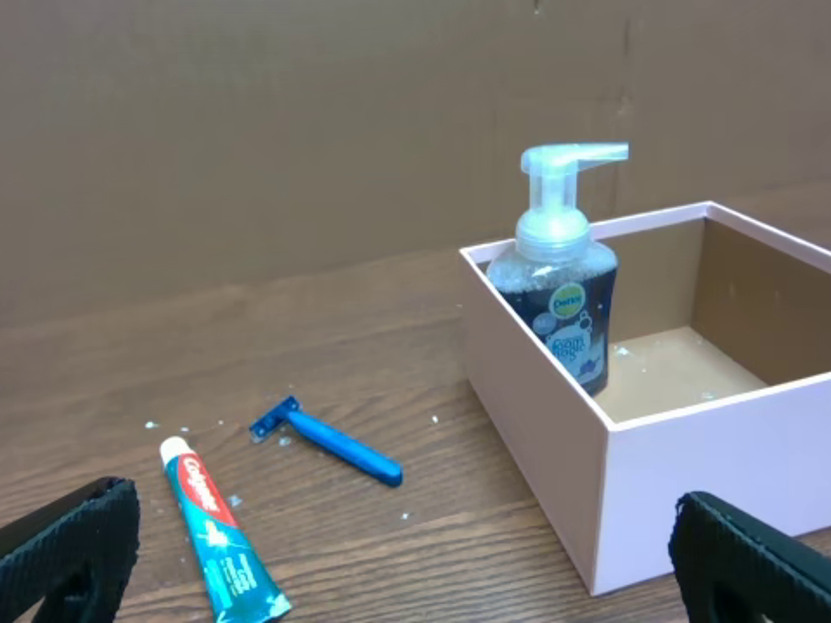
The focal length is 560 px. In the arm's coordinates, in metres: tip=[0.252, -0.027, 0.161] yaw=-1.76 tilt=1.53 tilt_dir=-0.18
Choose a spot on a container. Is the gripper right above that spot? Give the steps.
Container: at (762, 431)
Where the gripper would land: below the image
Error right in the image ≈ 0.138 m
Error up in the image ≈ 0.108 m
Image right, in the arm's axes = (cos(yaw), sin(yaw)) = (cos(-1.76), sin(-1.76)) = (-0.188, -0.982)
Image up, in the arm's axes = (-sin(yaw), cos(yaw)) = (0.982, -0.188)
Move = error right × image right + error up × image up = 0.138 × (-0.188, -0.982) + 0.108 × (0.982, -0.188) = (0.080, -0.156) m
New position = tip + move = (0.252, -0.027) + (0.080, -0.156) = (0.332, -0.183) m
Length of the move = √(0.080² + (-0.156)²) = 0.175 m
Lined up (within 0.02 m)? 0.175 ≥ 0.02, so no
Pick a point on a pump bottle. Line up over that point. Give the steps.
Pump bottle: at (560, 276)
Where the gripper would land: below the image
Error right in the image ≈ 0.085 m
Error up in the image ≈ 0.231 m
Image right, in the arm's axes = (cos(yaw), sin(yaw)) = (cos(-1.76), sin(-1.76)) = (-0.188, -0.982)
Image up, in the arm's axes = (-sin(yaw), cos(yaw)) = (0.982, -0.188)
Move = error right × image right + error up × image up = 0.085 × (-0.188, -0.982) + 0.231 × (0.982, -0.188) = (0.211, -0.127) m
New position = tip + move = (0.252, -0.027) + (0.211, -0.127) = (0.463, -0.154) m
Length of the move = √(0.211² + (-0.127)²) = 0.246 m
Lined up to begin with (within 0.02 m)? 0.246 ≥ 0.02, so no
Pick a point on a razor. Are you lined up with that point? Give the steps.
Razor: at (331, 440)
Where the gripper would land: below the image
Error right in the image ≈ -0.060 m
Error up in the image ≈ 0.203 m
Image right, in the arm's axes = (cos(yaw), sin(yaw)) = (cos(-1.76), sin(-1.76)) = (-0.188, -0.982)
Image up, in the arm's axes = (-sin(yaw), cos(yaw)) = (0.982, -0.188)
Move = error right × image right + error up × image up = -0.060 × (-0.188, -0.982) + 0.203 × (0.982, -0.188) = (0.211, 0.021) m
New position = tip + move = (0.252, -0.027) + (0.211, 0.021) = (0.463, -0.006) m
Length of the move = √(0.211² + 0.021²) = 0.212 m
Lined up (within 0.02 m)? 0.212 ≥ 0.02, so no
